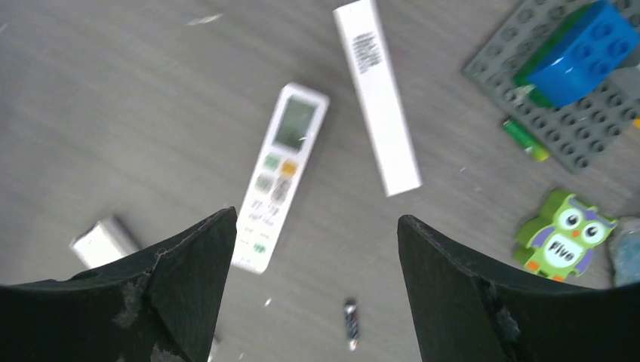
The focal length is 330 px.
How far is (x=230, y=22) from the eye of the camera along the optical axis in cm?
24.9

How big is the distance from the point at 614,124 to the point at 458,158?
0.118m

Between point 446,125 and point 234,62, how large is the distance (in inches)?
6.91

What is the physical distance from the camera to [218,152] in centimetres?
26.8

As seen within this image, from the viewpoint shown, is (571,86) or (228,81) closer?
(571,86)

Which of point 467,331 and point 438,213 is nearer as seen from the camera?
point 467,331

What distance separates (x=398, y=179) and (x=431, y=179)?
2.8cm

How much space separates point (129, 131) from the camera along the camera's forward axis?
0.873 ft

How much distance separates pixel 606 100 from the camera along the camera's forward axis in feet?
0.804

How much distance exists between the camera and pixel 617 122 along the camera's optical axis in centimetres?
24.8

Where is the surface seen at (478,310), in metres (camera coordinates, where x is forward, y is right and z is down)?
(0.073, 0.035, 0.029)

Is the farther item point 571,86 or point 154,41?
point 154,41

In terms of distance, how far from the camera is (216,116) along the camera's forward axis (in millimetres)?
263

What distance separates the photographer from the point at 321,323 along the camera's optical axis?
0.970 ft

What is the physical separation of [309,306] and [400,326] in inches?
3.33

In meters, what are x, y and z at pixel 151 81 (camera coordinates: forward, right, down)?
(0.258, -0.136, -0.080)

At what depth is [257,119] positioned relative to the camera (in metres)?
0.263
